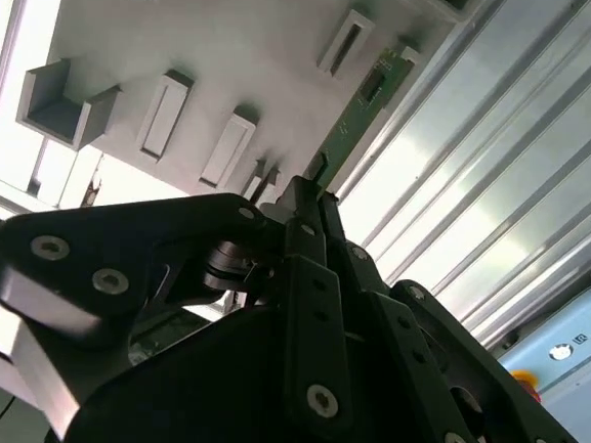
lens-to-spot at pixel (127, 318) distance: 0.070m
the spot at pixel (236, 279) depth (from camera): 0.114m
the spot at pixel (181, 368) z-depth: 0.067m
